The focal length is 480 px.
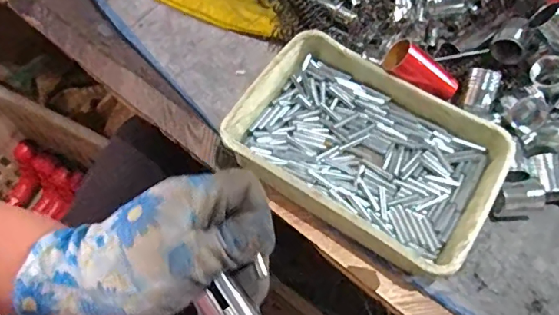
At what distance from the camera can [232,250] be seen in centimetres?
25.0

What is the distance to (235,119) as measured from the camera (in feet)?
1.242

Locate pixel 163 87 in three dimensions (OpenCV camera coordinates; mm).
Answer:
(-105, -64, 436)

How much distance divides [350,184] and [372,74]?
3.87 inches

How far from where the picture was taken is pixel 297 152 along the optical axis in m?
0.401

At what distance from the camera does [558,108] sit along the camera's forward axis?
0.397 metres

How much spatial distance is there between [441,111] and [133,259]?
0.911 feet

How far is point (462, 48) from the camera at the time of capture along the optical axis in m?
0.448

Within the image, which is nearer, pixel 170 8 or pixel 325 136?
pixel 325 136

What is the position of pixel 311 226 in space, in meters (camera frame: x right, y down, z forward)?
(0.026, 0.055, 0.387)

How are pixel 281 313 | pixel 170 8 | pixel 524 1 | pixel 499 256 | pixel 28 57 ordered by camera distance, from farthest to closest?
pixel 28 57 > pixel 281 313 > pixel 170 8 > pixel 524 1 > pixel 499 256

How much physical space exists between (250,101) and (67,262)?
0.630 feet

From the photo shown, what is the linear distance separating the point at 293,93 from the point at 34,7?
0.902ft

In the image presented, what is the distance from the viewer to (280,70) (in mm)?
405

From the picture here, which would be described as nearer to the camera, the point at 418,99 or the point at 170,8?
the point at 418,99

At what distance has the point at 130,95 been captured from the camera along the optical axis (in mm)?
435

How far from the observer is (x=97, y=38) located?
0.457m

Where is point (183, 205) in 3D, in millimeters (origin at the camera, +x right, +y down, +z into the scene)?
(-50, 25, 253)

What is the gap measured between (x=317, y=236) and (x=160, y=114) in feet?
0.570

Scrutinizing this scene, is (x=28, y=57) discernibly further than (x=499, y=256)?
Yes

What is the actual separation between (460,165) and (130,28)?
328 millimetres

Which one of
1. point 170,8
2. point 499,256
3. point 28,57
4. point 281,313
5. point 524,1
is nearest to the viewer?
point 499,256

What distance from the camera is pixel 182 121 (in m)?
0.421
